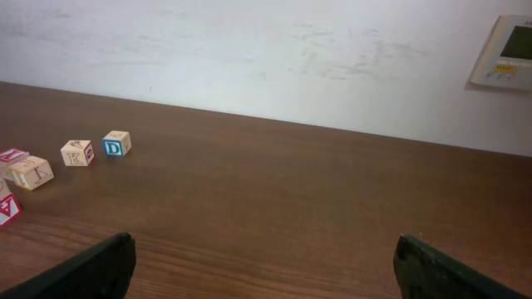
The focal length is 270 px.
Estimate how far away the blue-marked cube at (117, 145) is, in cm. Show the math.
Actual span ≈ 3.9 cm
Opposite edges: (117, 131), (117, 155)
Span in pixels = 155 − 131 = 24 px
Depth = focal length × actual span ÷ span in pixels = 270 × 3.9 ÷ 24 = 43.9 cm
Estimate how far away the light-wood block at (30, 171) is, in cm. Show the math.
Actual span ≈ 3.9 cm
Opposite edges: (24, 159), (37, 186)
Span in pixels = √((37 − 24)² + (186 − 159)²) = 30 px
Depth = focal length × actual span ÷ span in pixels = 270 × 3.9 ÷ 30 = 35.1 cm
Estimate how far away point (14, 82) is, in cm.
68.3
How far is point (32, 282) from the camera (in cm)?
6.0
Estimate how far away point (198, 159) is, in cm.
45.4
